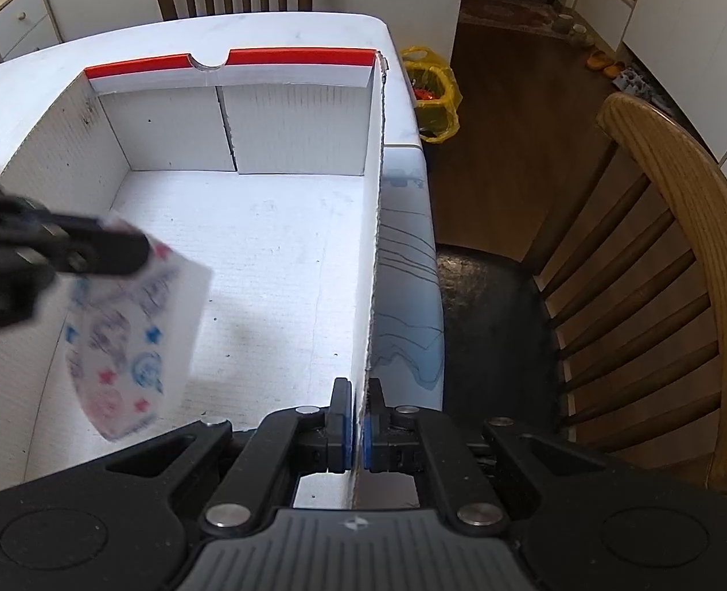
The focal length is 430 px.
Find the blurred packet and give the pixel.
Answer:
(130,340)

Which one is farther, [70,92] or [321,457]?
[70,92]

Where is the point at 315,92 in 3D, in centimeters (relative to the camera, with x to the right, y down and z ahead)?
(-2.8, -11.7, 22.2)

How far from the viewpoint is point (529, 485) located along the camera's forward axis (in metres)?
0.07

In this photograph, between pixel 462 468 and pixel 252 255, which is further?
pixel 252 255

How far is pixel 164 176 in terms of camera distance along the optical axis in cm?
27.1

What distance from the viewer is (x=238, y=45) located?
0.35 m

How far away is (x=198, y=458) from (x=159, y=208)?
0.24 meters

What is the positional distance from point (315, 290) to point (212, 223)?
82 mm

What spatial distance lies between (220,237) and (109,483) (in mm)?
210

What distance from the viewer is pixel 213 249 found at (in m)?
0.25

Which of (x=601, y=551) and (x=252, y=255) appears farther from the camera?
(x=252, y=255)

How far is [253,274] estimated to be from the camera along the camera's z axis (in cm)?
25.2

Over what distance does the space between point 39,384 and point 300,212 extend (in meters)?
0.20

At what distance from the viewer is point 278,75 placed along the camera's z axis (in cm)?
21.2

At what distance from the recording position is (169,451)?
74mm

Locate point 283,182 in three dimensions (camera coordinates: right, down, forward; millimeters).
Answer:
(-53, -75, 270)

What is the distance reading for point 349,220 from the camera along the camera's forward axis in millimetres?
257
